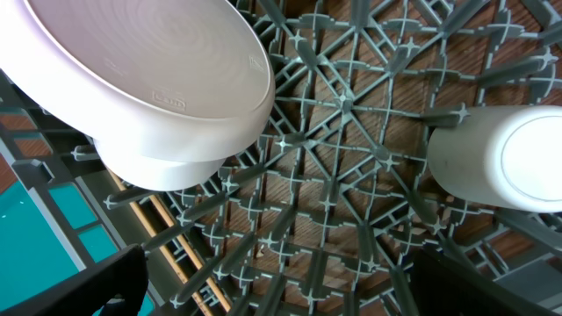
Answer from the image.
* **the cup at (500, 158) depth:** 15cm
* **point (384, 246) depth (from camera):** 27cm
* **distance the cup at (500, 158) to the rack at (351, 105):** 13cm
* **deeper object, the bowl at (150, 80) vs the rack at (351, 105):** the rack
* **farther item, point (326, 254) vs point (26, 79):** point (326, 254)
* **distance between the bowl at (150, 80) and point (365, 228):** 21cm
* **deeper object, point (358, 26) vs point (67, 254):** point (67, 254)
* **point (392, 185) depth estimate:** 27cm
